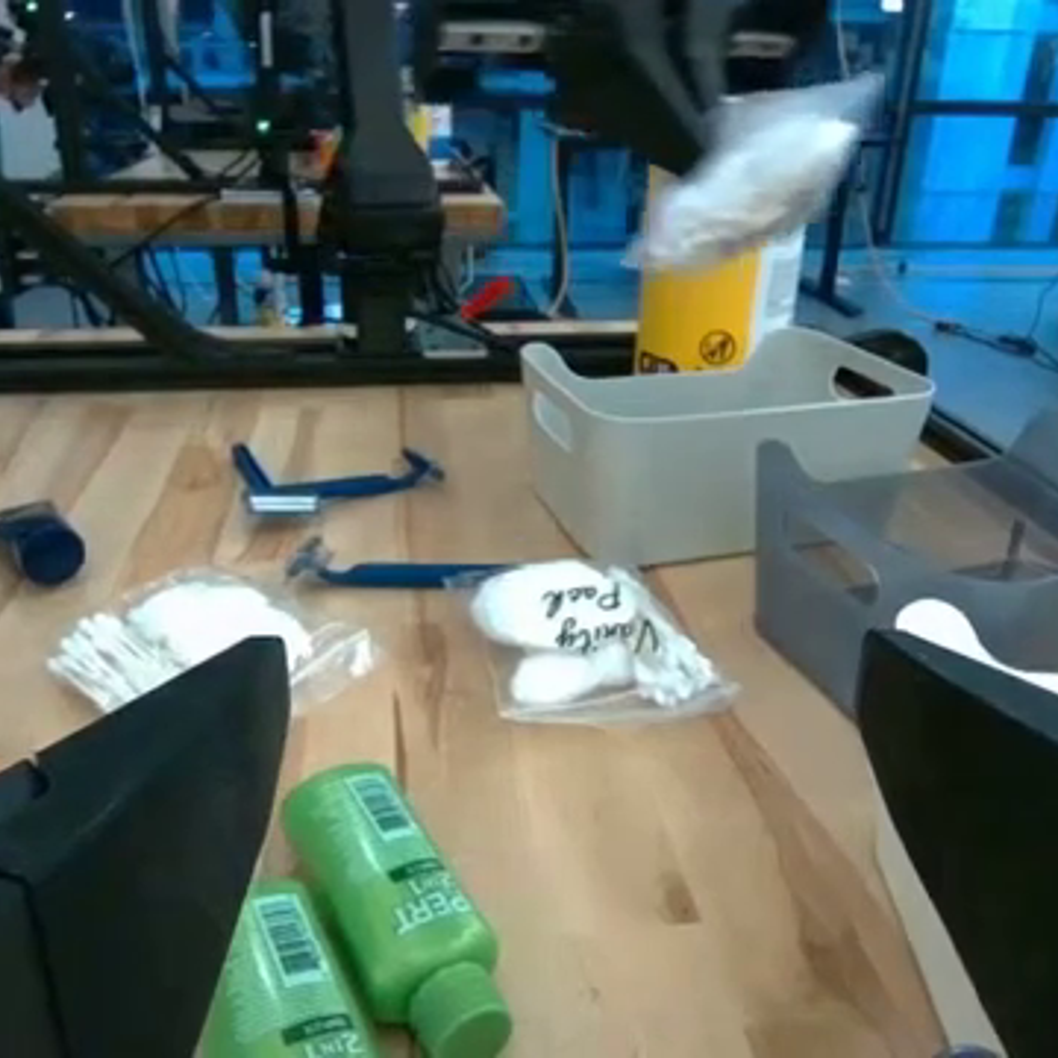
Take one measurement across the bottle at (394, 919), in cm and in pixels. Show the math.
True size ≈ 3.3 cm
Edge pixels: (345, 943), (459, 889)
Size in pixels = √((459 - 345)² + (943 - 889)²) = 126 px
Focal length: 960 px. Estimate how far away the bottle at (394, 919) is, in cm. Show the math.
Distance = focal length · true size / size in pixels = 960 · 3.3 / 126 = 25.1 cm
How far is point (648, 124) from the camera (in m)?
0.366
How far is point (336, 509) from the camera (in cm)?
53.3
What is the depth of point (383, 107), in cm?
66.5
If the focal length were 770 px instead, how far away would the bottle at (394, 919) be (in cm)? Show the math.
Distance = focal length · true size / size in pixels = 770 · 3.3 / 126 = 20.2 cm
